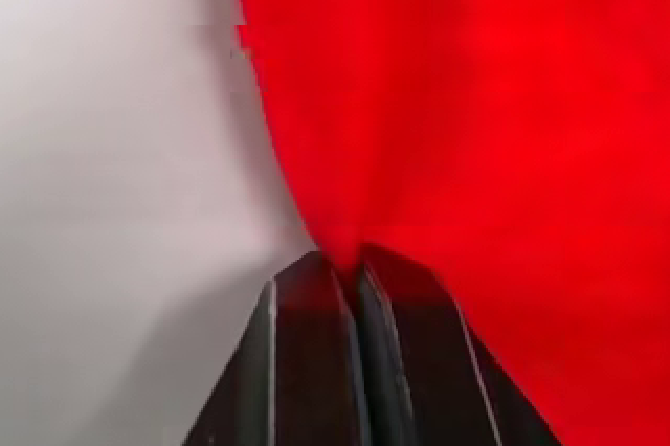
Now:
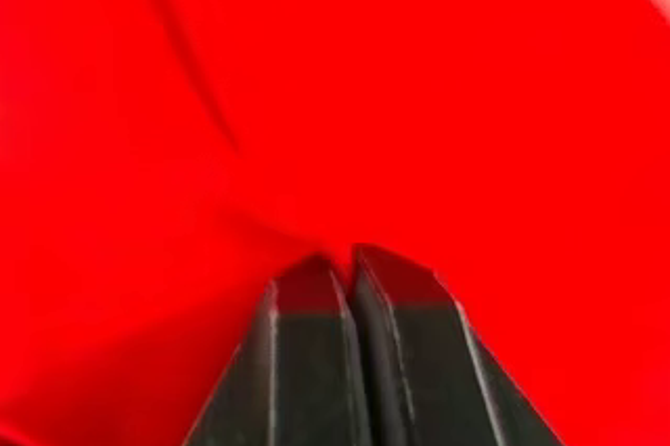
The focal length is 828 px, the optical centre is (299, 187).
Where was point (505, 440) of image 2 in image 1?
on the gripper
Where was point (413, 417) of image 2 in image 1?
on the gripper
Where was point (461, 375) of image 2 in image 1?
on the gripper
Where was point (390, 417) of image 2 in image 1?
on the gripper
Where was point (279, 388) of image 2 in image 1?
on the gripper
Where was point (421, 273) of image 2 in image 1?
on the gripper
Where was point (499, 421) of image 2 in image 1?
on the gripper
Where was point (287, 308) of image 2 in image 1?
on the gripper
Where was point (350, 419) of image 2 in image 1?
on the gripper
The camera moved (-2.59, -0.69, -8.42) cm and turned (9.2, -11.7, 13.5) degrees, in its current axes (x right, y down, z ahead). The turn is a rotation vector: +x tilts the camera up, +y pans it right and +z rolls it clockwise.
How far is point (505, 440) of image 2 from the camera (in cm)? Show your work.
In image 1: it moves with the camera, so can't triangulate
Estimated depth ≈ 6.3 cm
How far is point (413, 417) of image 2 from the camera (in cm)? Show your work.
In image 1: it moves with the camera, so can't triangulate
Estimated depth ≈ 6.3 cm
